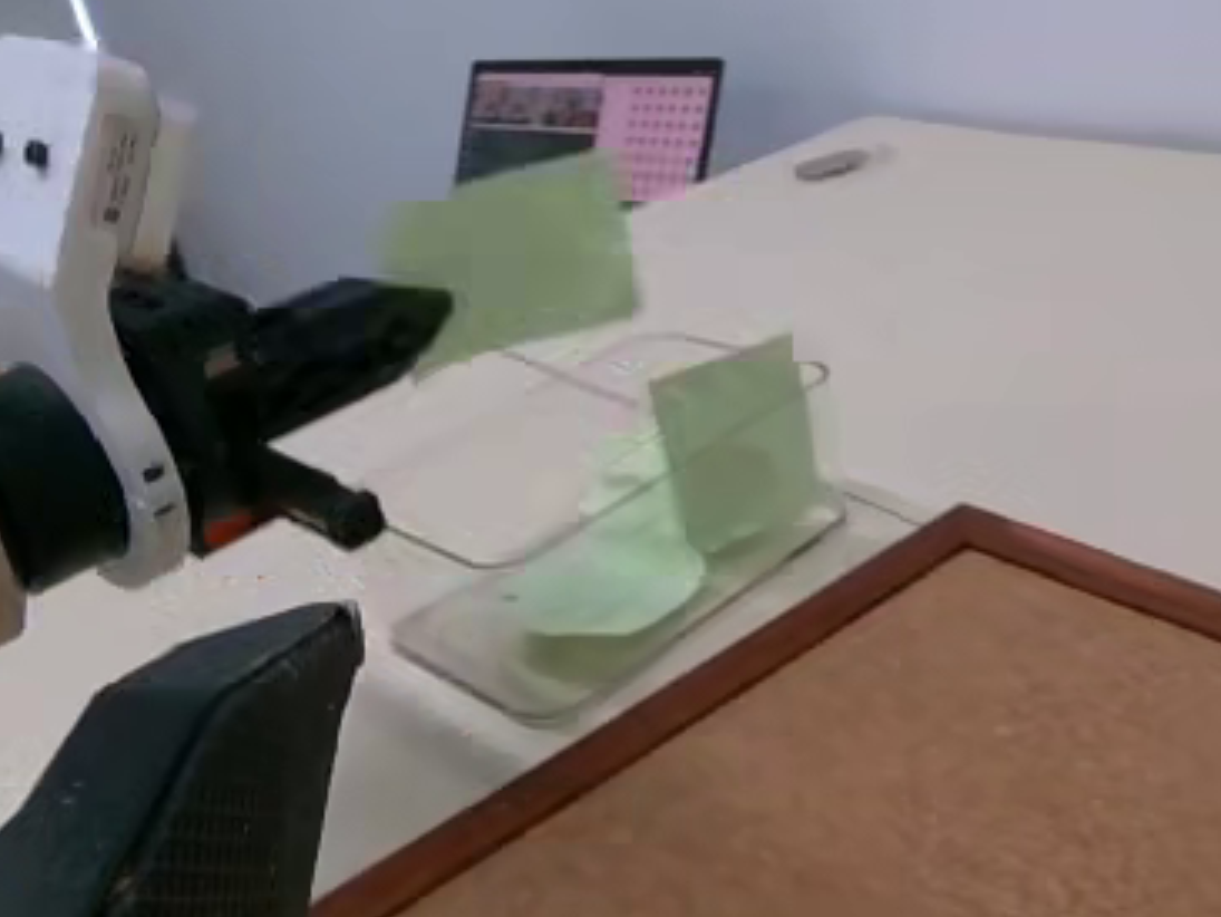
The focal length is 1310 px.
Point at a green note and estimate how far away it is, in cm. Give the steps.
Location: (533, 256)
Opposite edges: (424, 285), (627, 227)
Size in pixels = sqrt((627 - 424)^2 + (285 - 227)^2) = 211 px
Real size ≈ 5.8 cm
Depth = focal length * real size / size in pixels = 1310 * 5.8 / 211 = 36.0 cm
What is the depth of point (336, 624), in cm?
9.5
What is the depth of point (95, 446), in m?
0.275
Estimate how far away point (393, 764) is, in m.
0.373
